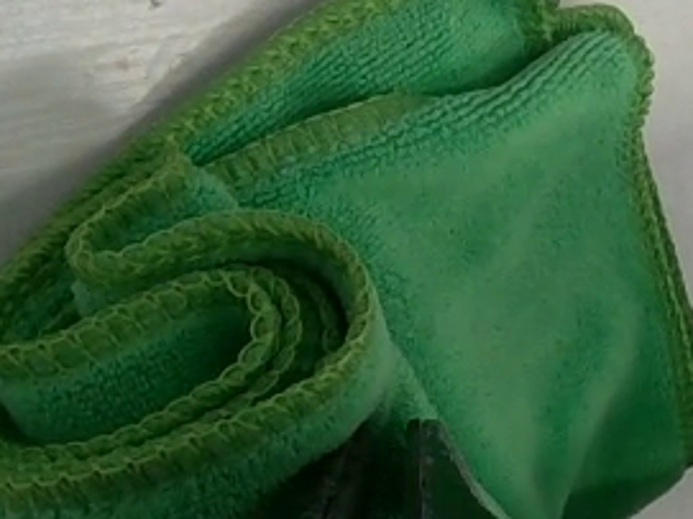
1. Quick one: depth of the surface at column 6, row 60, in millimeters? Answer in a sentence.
Seen from the camera, the surface at column 6, row 60 lies at a depth of 139 millimeters.
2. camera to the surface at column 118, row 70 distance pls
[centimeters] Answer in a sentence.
From the viewpoint of this photo, the surface at column 118, row 70 is 14.8 centimeters away.
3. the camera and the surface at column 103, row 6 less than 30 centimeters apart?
Yes.
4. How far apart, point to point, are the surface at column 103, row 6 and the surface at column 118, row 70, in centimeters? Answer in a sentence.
The surface at column 103, row 6 and the surface at column 118, row 70 sit about 0.9 centimeters from each other.
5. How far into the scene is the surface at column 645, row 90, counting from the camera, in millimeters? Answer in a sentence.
The range from the camera to the surface at column 645, row 90 is 191 millimeters.
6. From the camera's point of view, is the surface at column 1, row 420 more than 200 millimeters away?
No.
